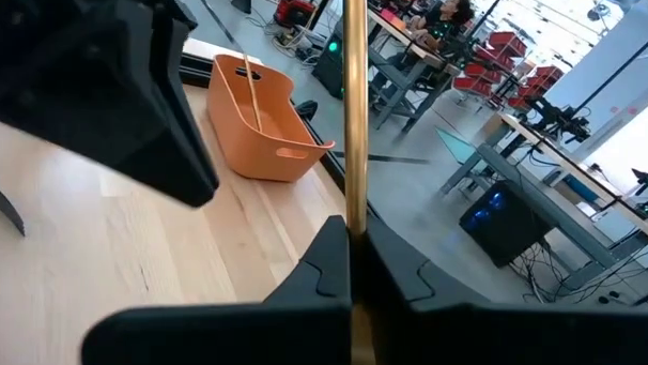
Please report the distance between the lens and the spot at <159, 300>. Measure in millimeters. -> 284 mm
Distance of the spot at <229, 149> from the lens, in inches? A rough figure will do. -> 18 in
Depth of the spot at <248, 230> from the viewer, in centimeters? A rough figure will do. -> 39 cm
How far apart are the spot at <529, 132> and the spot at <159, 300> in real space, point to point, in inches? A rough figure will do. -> 112 in
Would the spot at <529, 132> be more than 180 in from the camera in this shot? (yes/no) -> no
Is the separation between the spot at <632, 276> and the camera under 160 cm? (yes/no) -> no
